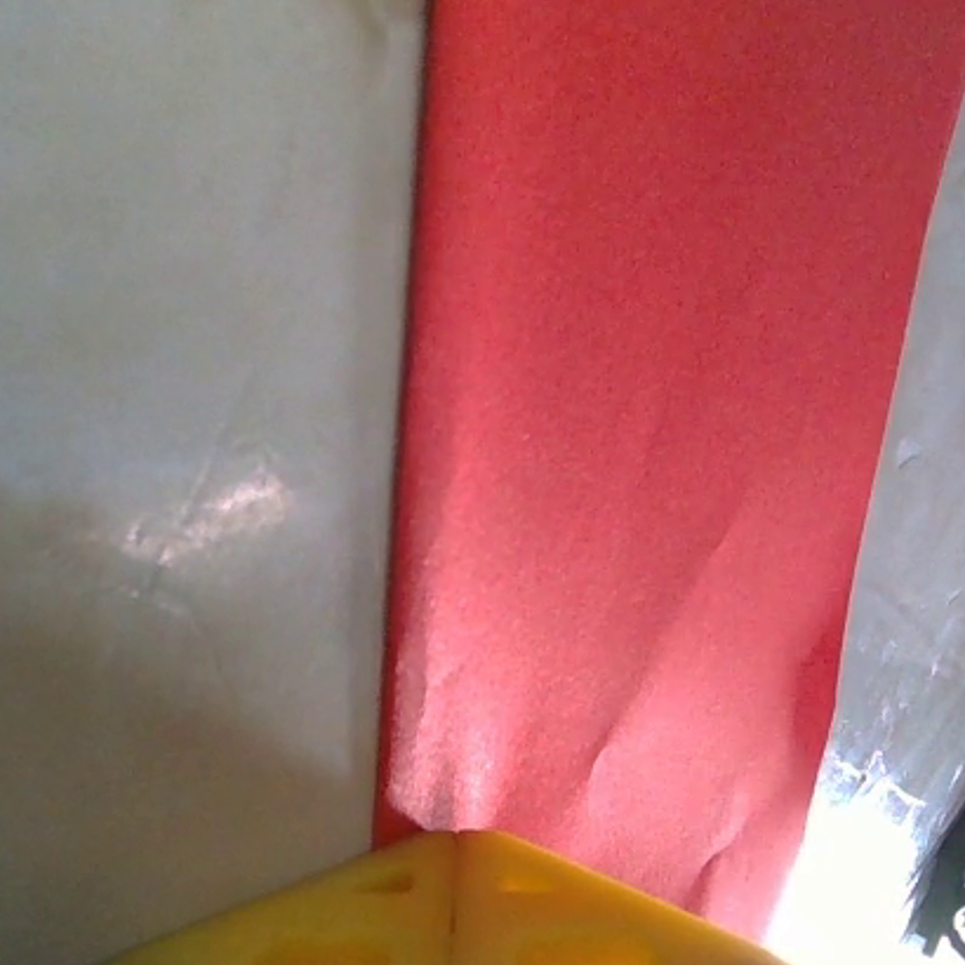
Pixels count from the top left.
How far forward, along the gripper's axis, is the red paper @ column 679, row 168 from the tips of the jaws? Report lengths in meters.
About 0.020 m.

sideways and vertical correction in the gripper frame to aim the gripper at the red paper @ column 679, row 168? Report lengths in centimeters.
Go 2.0 cm to the right and 6.6 cm up.

